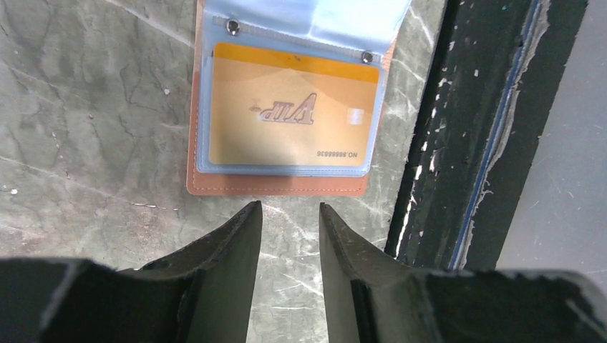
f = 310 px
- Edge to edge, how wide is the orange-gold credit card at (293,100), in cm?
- Just about 5.4 cm.
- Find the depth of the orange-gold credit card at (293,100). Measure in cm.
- 15.1 cm from the camera.
